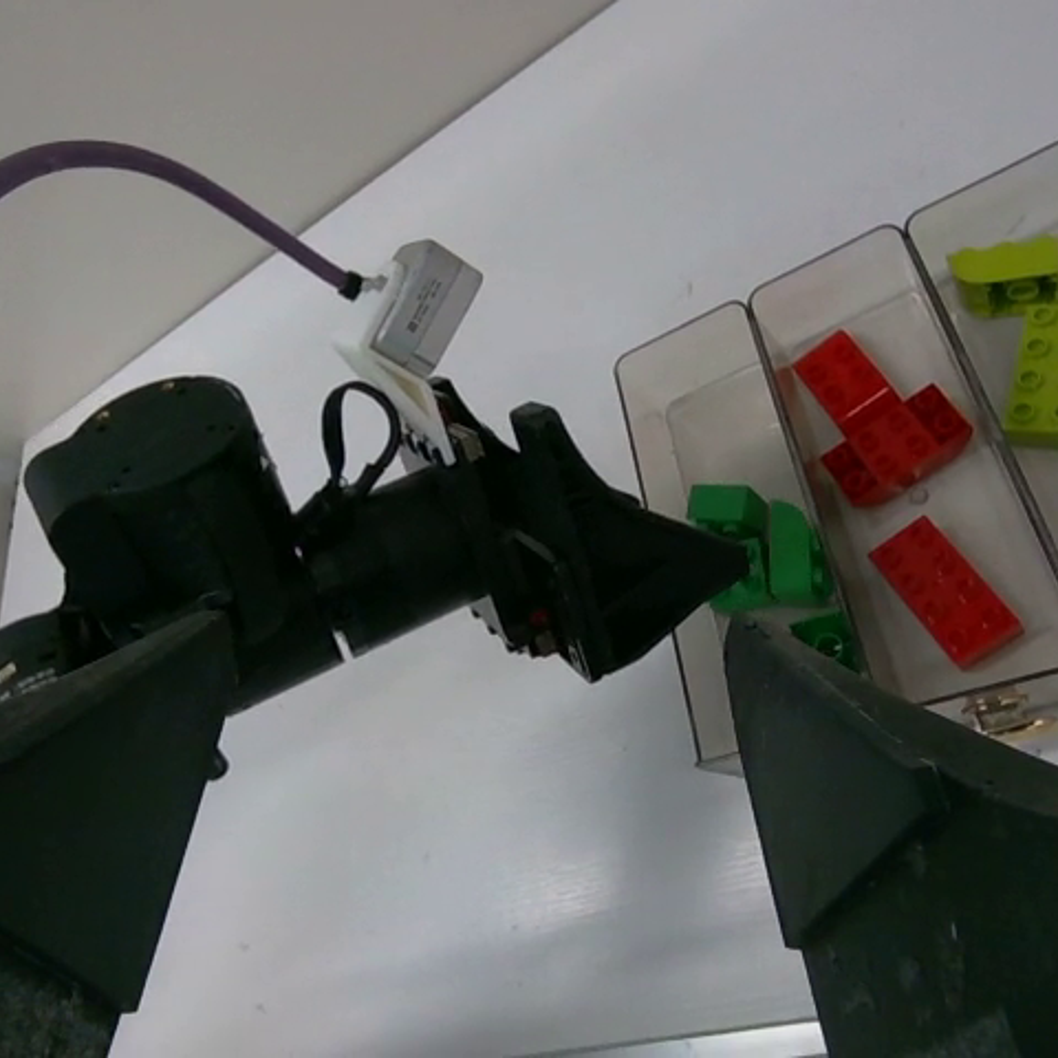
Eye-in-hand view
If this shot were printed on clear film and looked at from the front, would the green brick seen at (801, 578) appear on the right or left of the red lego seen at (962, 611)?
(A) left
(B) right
A
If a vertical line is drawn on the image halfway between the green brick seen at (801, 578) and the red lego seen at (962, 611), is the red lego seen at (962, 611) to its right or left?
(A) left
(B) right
B
